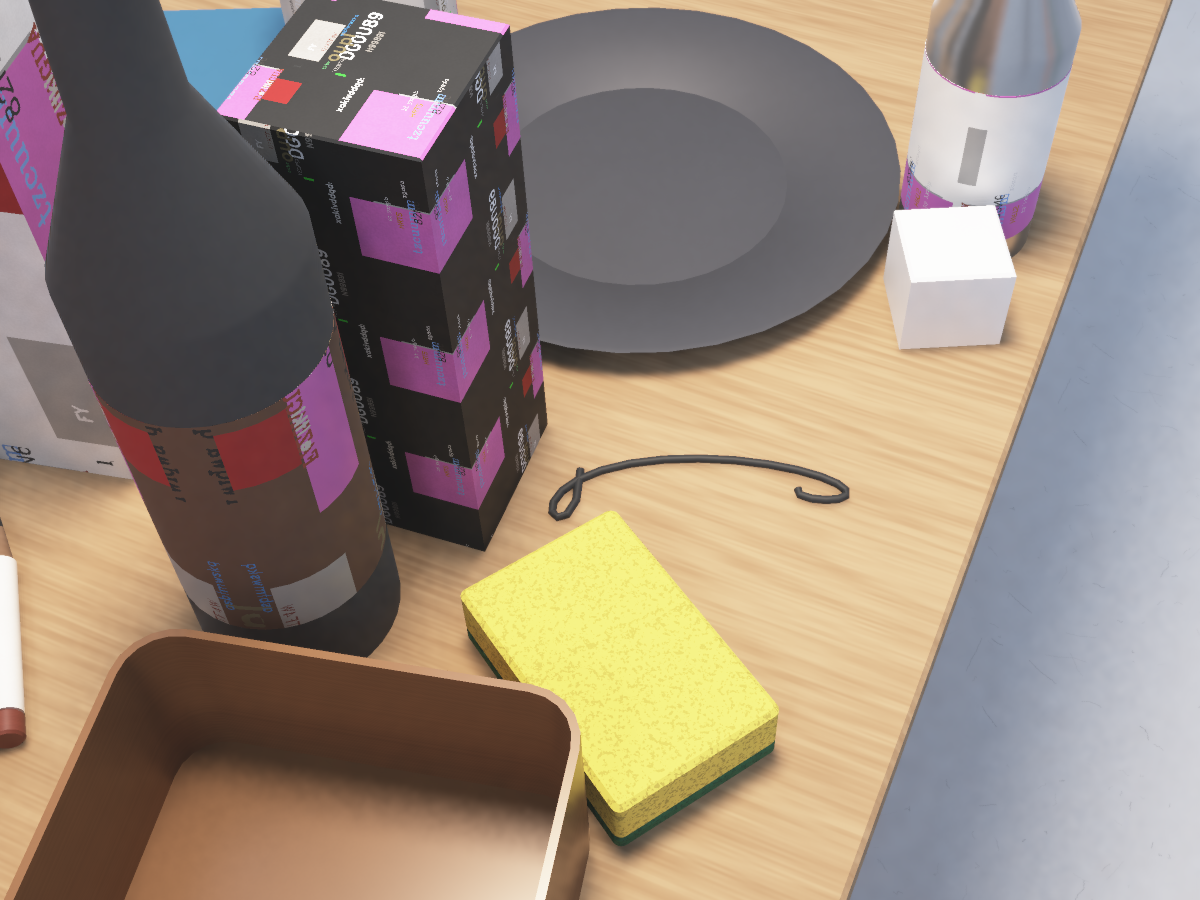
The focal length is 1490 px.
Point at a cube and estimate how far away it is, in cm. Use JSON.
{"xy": [948, 277], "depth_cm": 61.0}
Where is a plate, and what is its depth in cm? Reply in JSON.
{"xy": [691, 177], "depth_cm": 71.1}
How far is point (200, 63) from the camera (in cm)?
77.4
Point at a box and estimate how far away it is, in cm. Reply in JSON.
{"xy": [415, 242], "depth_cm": 45.8}
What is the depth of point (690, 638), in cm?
52.3
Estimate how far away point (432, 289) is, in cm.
47.2
